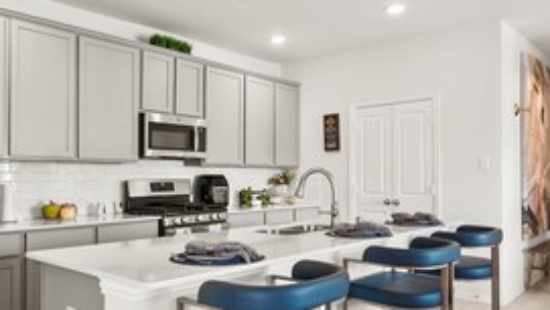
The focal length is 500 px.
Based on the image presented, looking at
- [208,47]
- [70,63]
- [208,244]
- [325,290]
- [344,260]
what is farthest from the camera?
[208,47]

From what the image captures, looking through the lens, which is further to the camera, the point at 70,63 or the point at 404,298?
the point at 70,63

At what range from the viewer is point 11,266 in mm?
3207

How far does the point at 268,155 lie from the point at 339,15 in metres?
1.82

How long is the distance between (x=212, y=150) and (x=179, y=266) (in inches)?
133

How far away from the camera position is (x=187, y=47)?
196 inches

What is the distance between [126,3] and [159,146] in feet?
4.07

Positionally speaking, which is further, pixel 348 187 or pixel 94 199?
pixel 348 187

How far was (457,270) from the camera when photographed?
296 cm

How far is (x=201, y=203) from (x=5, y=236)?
217 cm

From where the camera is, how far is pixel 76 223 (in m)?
3.56

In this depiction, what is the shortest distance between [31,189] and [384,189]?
11.5 ft

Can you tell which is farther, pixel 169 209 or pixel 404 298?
pixel 169 209

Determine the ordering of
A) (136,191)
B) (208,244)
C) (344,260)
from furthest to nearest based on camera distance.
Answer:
(136,191) > (344,260) > (208,244)

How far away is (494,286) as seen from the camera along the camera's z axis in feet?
9.91

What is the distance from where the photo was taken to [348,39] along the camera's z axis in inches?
215

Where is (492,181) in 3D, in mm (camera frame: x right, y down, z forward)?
(2010, 265, 4682)

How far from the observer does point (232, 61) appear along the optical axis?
590cm

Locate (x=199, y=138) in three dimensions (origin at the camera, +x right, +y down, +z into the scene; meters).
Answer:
(-0.75, -0.14, 4.94)

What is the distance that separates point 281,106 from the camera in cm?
603

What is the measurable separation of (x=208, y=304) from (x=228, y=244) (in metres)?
0.47

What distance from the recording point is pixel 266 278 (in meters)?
2.14

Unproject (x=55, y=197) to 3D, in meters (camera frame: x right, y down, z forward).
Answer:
(-1.83, 0.37, 4.08)
